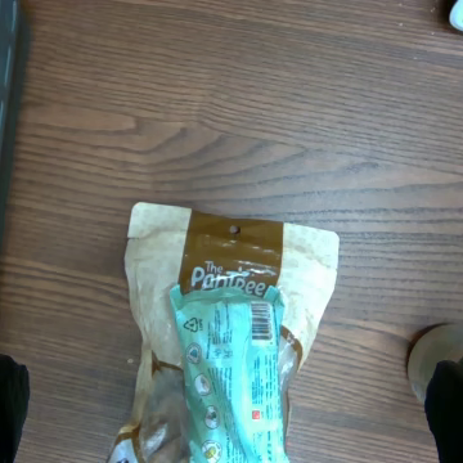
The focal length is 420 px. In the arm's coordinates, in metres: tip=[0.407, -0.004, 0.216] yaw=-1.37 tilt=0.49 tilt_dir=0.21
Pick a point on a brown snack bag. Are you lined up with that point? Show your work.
Brown snack bag: pixel (197, 250)
Going straight down, the gripper lands at: (222, 294)
Error right in the image ≈ -0.018 m
Error up in the image ≈ 0.028 m
Image right, in the arm's axes = (cos(yaw), sin(yaw)) = (cos(-1.37), sin(-1.37)) = (0.199, -0.980)
Image up, in the arm's axes = (-sin(yaw), cos(yaw)) = (0.980, 0.199)
Move = error right × image right + error up × image up = -0.018 × (0.199, -0.980) + 0.028 × (0.980, 0.199) = (0.024, 0.023) m
Target = tip + move = (0.407, -0.004) + (0.024, 0.023) = (0.431, 0.019) m
Distance to move = √(0.024² + 0.023²) = 0.033 m
Lined up (within 0.02 m)? 0.033 ≥ 0.02, so no
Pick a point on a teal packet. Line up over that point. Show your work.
Teal packet: pixel (228, 320)
Going straight down, the gripper lands at: (222, 294)
Error right in the image ≈ 0.004 m
Error up in the image ≈ -0.016 m
Image right, in the arm's axes = (cos(yaw), sin(yaw)) = (cos(-1.37), sin(-1.37)) = (0.199, -0.980)
Image up, in the arm's axes = (-sin(yaw), cos(yaw)) = (0.980, 0.199)
Move = error right × image right + error up × image up = 0.004 × (0.199, -0.980) + (-0.016) × (0.980, 0.199) = (-0.015, -0.007) m
Target = tip + move = (0.407, -0.004) + (-0.015, -0.007) = (0.392, -0.011) m
Distance to move = √((-0.015)² + (-0.007)²) = 0.017 m
Lined up already (within 0.02 m)? 0.017 < 0.02, so yes
